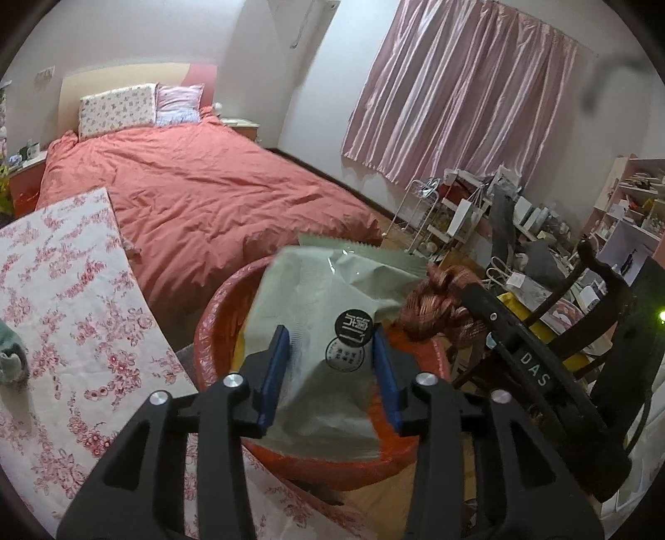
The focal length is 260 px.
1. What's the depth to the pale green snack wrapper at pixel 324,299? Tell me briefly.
124 millimetres, roughly.
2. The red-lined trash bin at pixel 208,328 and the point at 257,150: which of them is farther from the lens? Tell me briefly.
The point at 257,150, by depth.
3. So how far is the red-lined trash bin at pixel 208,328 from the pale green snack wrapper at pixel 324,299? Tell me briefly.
approx 144 millimetres
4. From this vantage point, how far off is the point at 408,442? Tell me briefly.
Depth: 192 millimetres.
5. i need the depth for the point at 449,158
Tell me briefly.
1863 millimetres from the camera.
